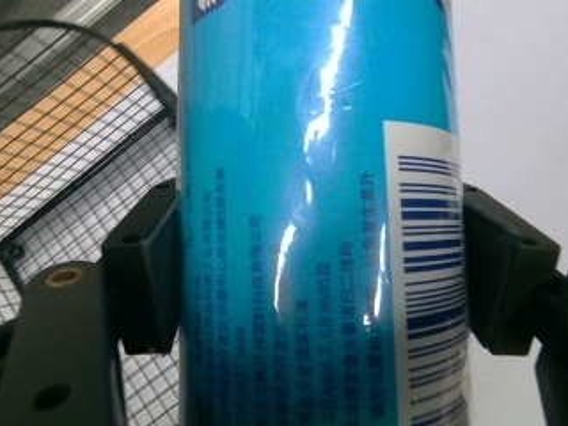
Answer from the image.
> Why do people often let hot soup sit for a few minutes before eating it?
They let it cool so it doesn't burn their mouth.
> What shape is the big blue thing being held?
A cylinder
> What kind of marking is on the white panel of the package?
A striped barcode
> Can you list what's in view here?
A blue wrapped package between two black gripper jaws, a black wire mesh, a dark cable, and white and wood-coloured surfaces.
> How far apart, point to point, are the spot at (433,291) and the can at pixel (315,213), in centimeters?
~2.7 centimetres.
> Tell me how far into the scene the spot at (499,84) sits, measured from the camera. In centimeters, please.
~29.2 centimetres.
